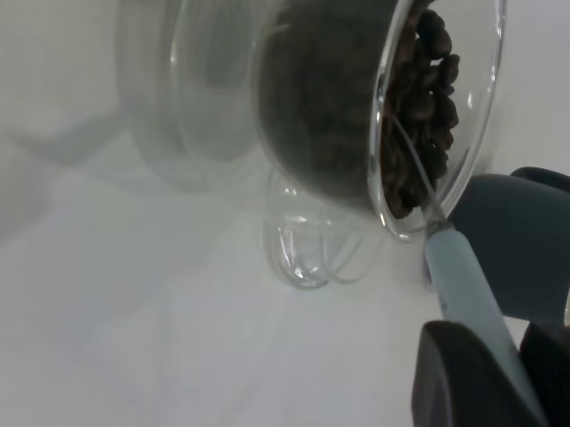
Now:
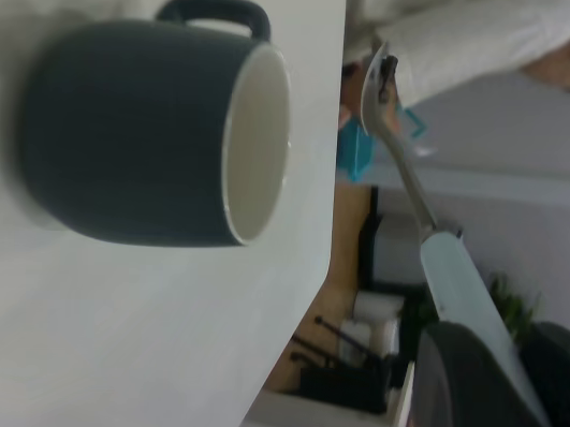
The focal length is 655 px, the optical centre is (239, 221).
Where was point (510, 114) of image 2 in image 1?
out of view
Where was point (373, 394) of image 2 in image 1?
out of view
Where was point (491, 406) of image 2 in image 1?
on the gripper
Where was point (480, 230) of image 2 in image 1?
out of view
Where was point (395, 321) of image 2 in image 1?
out of view
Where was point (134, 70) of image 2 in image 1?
[522, 208]
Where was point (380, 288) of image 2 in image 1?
out of view
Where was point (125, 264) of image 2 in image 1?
hidden
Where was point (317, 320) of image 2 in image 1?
out of view
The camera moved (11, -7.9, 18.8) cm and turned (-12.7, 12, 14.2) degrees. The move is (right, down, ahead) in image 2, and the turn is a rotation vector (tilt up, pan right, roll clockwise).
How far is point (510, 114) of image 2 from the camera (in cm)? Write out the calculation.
Same point in image 1: out of view, so can't triangulate
Depth ≈ 182.9 cm
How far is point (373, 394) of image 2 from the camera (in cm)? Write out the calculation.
Same point in image 1: out of view, so can't triangulate
Depth ≈ 345.3 cm
